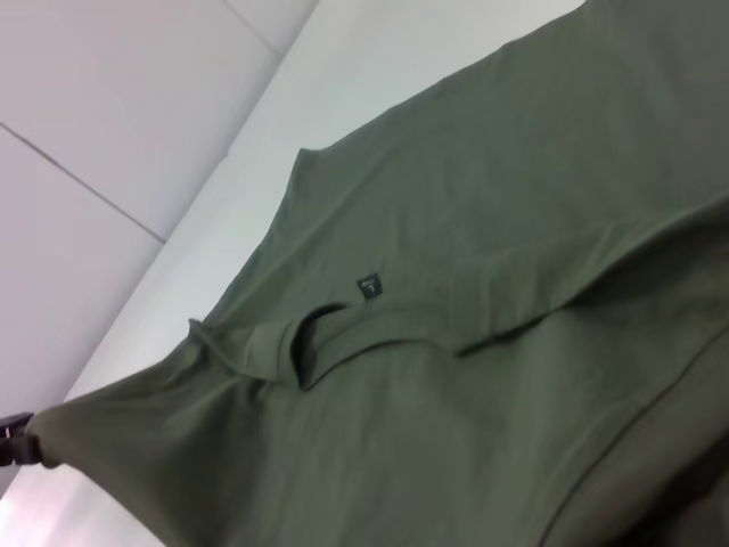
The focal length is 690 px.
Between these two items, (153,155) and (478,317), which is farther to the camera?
(153,155)

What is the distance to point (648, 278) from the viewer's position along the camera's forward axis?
313mm

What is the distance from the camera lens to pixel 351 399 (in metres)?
0.418

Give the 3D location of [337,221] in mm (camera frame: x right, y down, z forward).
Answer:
(-28, -46, 588)

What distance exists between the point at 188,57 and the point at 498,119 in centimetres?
73.1

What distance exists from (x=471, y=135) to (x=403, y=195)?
0.067 meters

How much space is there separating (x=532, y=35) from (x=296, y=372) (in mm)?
307

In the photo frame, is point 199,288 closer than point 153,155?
Yes

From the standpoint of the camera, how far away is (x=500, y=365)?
0.348 metres

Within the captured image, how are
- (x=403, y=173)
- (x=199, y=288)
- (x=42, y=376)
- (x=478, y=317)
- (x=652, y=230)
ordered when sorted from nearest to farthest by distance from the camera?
1. (x=652, y=230)
2. (x=478, y=317)
3. (x=403, y=173)
4. (x=199, y=288)
5. (x=42, y=376)

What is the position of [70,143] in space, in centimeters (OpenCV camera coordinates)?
(-41.6, -18.4, 96.4)

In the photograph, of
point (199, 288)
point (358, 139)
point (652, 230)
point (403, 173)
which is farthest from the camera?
point (199, 288)

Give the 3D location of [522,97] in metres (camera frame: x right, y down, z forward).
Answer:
(0.106, -0.125, 0.487)

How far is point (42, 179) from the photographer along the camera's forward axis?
3.080 feet

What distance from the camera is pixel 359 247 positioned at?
0.533m

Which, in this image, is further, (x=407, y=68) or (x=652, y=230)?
(x=407, y=68)

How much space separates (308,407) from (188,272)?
1.484 ft

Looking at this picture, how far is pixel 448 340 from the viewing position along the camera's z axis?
383 millimetres

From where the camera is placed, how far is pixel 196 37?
3.572ft

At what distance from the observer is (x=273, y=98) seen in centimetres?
106.3

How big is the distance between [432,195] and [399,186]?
0.175 feet

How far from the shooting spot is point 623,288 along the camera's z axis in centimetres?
31.8

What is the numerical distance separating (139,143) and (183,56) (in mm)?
160
